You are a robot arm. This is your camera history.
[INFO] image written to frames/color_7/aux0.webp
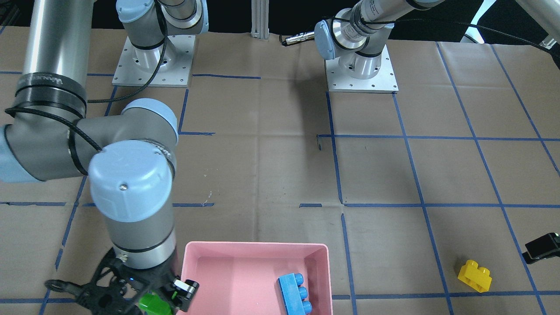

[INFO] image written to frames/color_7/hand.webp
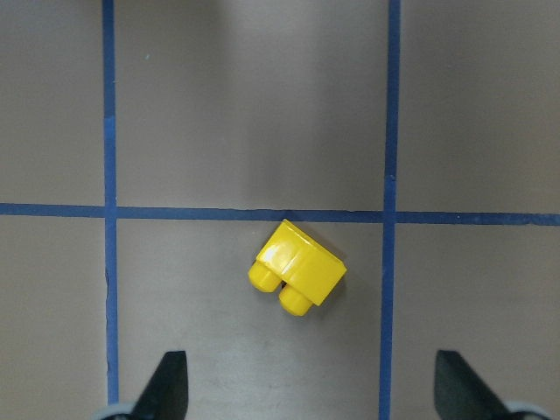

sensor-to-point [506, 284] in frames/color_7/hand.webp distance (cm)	35
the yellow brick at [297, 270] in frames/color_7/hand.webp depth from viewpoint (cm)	32
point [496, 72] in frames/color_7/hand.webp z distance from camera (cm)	34
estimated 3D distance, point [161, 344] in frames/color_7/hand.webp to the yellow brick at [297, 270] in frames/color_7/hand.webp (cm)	14
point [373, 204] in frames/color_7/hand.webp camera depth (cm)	35
